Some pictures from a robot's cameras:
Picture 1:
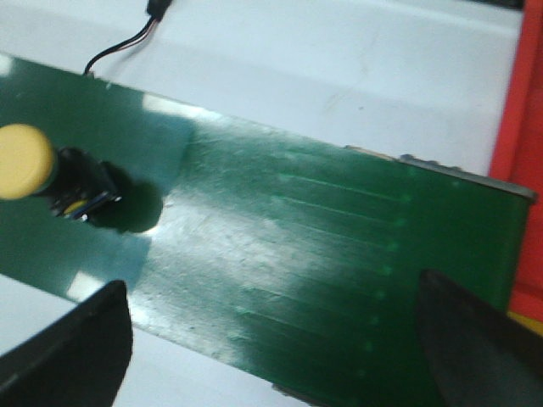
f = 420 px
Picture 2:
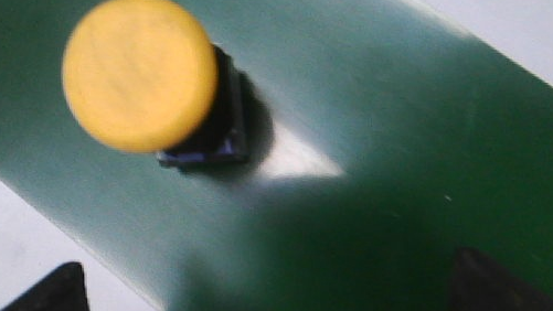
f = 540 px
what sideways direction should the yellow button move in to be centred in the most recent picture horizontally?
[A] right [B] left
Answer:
A
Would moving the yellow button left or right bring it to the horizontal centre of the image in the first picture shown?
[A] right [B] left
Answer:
A
